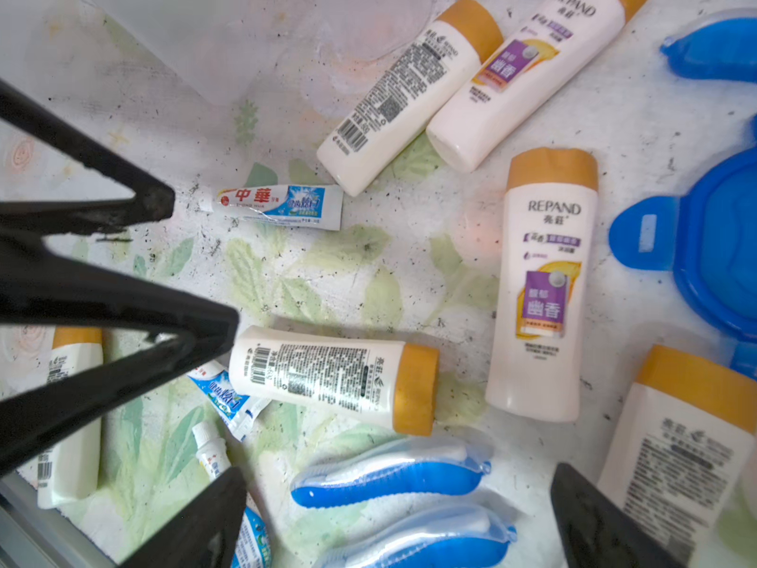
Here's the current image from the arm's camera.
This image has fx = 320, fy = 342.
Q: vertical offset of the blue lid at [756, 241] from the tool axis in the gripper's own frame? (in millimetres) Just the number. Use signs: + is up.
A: 47
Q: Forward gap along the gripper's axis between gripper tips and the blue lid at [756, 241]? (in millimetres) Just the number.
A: 71
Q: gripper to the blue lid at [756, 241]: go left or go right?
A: right
